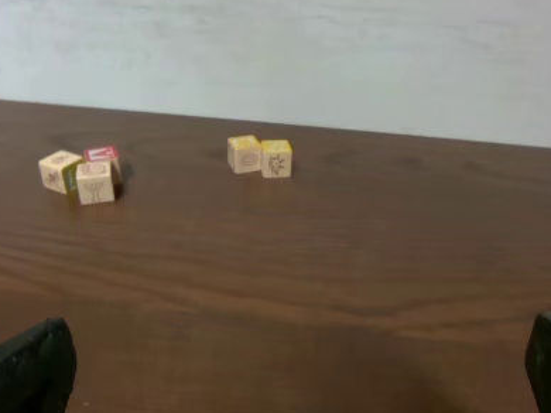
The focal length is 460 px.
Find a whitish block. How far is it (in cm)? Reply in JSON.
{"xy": [92, 173], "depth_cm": 41.6}
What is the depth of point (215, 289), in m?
0.343
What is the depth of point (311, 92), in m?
0.578
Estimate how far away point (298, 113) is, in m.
0.594
